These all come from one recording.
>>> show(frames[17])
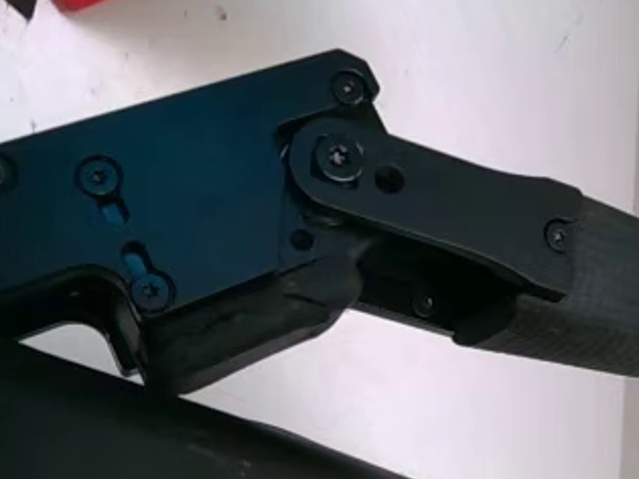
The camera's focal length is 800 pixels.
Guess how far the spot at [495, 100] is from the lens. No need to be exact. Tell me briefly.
Close to 494 mm.
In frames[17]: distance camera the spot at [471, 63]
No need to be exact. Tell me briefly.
Somewhere near 468 mm.
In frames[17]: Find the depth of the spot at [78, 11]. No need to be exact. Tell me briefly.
Approximately 237 mm.
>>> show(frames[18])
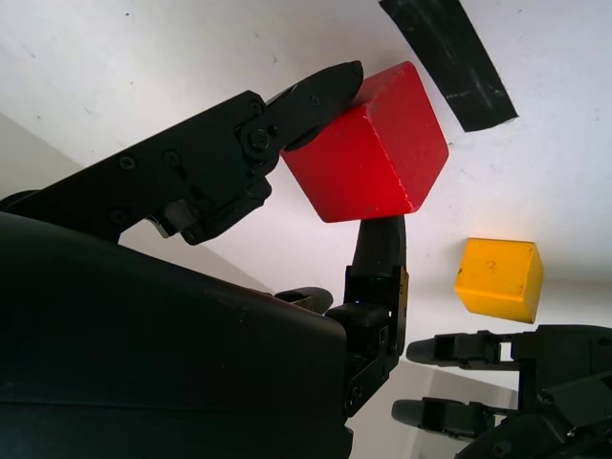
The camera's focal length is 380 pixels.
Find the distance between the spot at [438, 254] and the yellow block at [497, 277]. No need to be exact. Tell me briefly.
They're about 82 mm apart.
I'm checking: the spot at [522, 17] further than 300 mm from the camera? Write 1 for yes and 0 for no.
0
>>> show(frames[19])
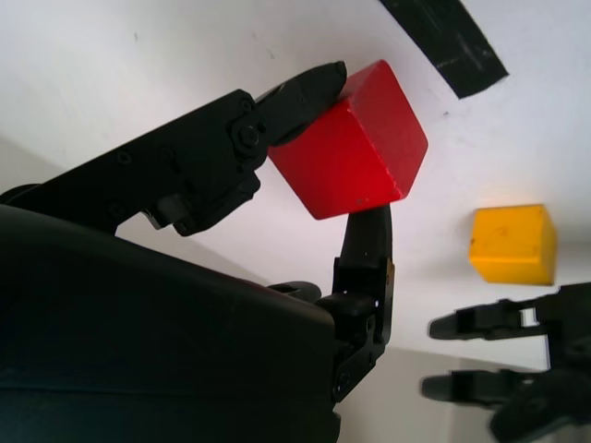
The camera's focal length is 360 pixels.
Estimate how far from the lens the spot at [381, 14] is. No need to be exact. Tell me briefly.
The depth is 183 mm.
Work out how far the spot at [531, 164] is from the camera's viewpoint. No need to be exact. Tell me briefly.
It's about 238 mm away.
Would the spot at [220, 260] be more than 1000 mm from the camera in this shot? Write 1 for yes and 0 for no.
0
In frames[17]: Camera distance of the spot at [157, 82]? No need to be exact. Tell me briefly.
Close to 259 mm.
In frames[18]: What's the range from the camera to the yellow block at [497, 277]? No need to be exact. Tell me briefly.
Approximately 269 mm.
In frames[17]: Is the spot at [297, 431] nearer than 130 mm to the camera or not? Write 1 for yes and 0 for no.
0
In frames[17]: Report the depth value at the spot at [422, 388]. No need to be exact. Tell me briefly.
Maybe 384 mm.
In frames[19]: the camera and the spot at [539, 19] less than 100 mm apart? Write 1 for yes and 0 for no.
0
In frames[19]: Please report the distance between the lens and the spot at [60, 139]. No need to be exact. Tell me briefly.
Roughly 468 mm.
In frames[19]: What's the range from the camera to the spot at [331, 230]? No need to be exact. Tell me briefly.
It's about 435 mm away.
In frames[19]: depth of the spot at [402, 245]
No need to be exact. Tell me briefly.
Close to 406 mm.
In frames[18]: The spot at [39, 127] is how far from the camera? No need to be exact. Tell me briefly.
Approximately 507 mm.
